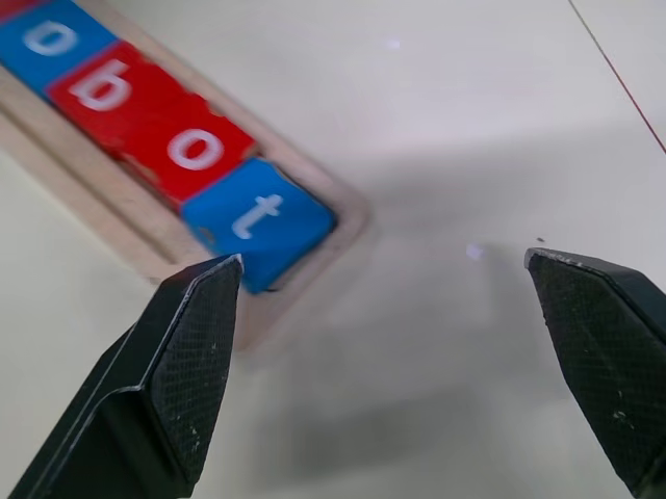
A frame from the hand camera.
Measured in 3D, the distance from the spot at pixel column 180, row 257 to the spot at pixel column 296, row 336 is 40 mm.
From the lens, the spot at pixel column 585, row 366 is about 78 mm away.
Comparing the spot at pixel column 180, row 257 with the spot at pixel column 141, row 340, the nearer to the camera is the spot at pixel column 141, row 340.
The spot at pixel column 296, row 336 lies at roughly 113 mm from the camera.
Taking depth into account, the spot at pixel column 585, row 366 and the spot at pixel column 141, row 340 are 80 mm apart.
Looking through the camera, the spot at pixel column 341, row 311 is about 118 mm away.
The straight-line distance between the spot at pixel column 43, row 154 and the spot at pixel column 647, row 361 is 159 mm.
